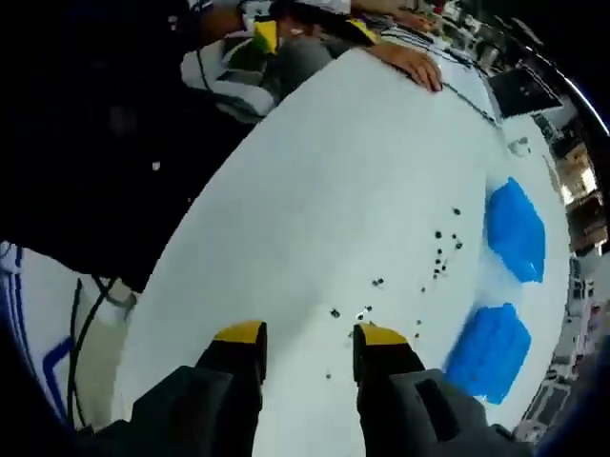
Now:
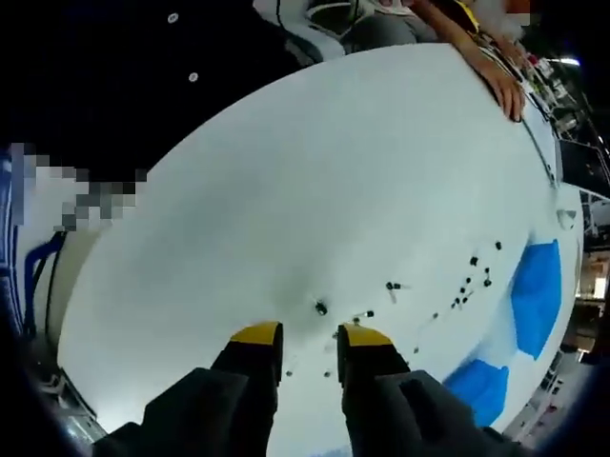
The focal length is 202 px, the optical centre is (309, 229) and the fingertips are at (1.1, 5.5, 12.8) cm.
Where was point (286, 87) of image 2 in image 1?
[245, 148]
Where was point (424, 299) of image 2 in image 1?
[407, 280]
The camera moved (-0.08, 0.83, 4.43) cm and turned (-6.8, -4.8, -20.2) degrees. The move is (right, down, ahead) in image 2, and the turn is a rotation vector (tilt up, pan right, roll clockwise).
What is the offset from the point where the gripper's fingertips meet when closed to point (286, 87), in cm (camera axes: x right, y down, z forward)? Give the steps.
Same point in image 1: (245, 148)
Lens distortion: too large to triangulate
Depth by eye ≈ 15.5 cm
Right of the camera ≈ -2.2 cm
Down from the camera ≈ -13.5 cm
Offset = (right, down, depth) - fingertips = (-2.2, -13.5, 15.5) - (1.1, 5.5, 12.8) = (-3.3, -19.0, 2.7) cm
Is that point where the fingertips would close? no
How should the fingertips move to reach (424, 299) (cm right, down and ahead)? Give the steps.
Same point in image 1: (407, 280)
Lens distortion: too large to triangulate
Depth by eye ≈ 14.4 cm
Right of the camera ≈ 9.8 cm
Down from the camera ≈ 5.9 cm
Offset = (right, down, depth) - fingertips = (9.8, 5.9, 14.4) - (1.1, 5.5, 12.8) = (8.7, 0.4, 1.6) cm
Is that point where the fingertips would close? no
